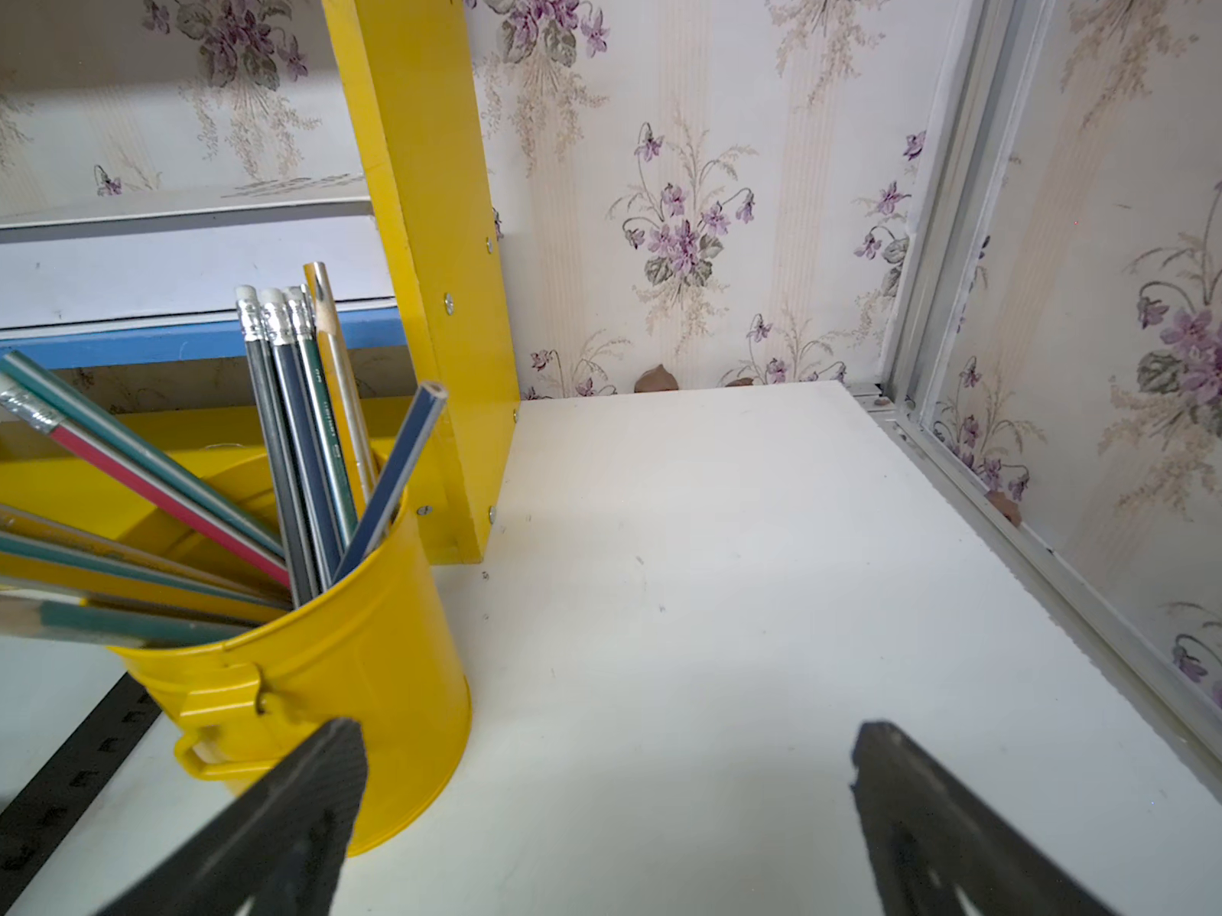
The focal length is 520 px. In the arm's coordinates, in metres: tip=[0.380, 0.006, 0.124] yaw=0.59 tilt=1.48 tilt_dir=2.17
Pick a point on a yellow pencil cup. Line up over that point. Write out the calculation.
Yellow pencil cup: at (352, 659)
Where the gripper would land: below the picture
Gap right in the picture ≈ -0.078 m
Gap up in the picture ≈ 0.046 m
Picture right, in the arm's axes = (cos(yaw), sin(yaw)) = (cos(0.59), sin(0.59)) = (0.831, 0.556)
Picture up, in the arm's axes = (-sin(yaw), cos(yaw)) = (-0.556, 0.831)
Move = gap right · picture right + gap up · picture up = -0.078 · (0.831, 0.556) + 0.046 · (-0.556, 0.831) = (-0.090, -0.005) m
Target = tip + move = (0.380, 0.006) + (-0.090, -0.005) = (0.290, 0.001) m
Distance to move = √((-0.090)² + (-0.005)²) = 0.090 m
Lined up to begin with (within 0.02 m)? 0.090 ≥ 0.02, so no
